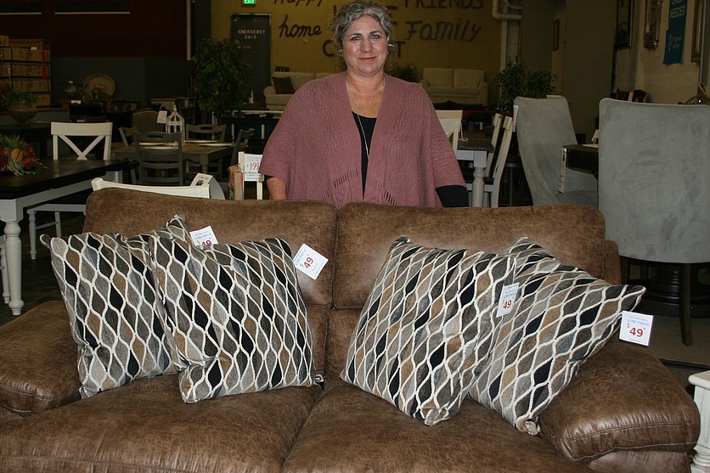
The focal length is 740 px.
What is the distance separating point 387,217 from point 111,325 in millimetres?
847

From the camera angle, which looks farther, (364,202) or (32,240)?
(32,240)

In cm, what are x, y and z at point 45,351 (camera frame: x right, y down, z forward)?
(-81, 30, 190)

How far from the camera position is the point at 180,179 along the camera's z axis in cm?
565

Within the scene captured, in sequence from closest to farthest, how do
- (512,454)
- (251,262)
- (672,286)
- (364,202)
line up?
(512,454) < (251,262) < (364,202) < (672,286)

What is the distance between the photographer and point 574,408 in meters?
1.67

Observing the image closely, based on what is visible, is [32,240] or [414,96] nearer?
[414,96]

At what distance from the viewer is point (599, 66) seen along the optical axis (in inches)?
347

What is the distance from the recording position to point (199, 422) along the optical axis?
168 cm

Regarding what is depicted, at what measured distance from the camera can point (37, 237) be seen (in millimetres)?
5411

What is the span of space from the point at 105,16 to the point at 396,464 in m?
13.5

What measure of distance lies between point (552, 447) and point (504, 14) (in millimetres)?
12436

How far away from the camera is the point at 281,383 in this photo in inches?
77.6

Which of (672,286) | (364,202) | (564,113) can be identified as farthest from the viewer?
(564,113)

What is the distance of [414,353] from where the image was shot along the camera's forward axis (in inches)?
72.1

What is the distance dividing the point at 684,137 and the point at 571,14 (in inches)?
238

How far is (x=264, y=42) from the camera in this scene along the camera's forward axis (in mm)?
13500

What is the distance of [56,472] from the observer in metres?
1.58

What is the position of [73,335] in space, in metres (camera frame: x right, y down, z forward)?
(-0.75, 0.26, 1.93)

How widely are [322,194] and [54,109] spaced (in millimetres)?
6386

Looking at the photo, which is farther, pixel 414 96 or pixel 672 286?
pixel 672 286

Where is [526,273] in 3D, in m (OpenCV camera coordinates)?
(0.43, 0.09, 1.85)

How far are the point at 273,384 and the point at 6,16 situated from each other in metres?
13.9
